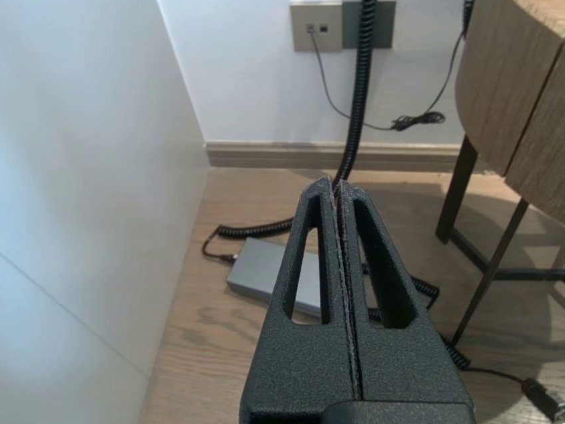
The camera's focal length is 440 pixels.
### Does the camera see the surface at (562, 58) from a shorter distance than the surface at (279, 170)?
yes

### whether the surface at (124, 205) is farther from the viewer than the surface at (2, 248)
yes

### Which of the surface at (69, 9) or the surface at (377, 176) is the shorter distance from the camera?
surface at (69, 9)

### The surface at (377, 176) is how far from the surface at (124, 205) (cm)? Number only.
56.7

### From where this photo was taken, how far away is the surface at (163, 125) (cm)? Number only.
79.8

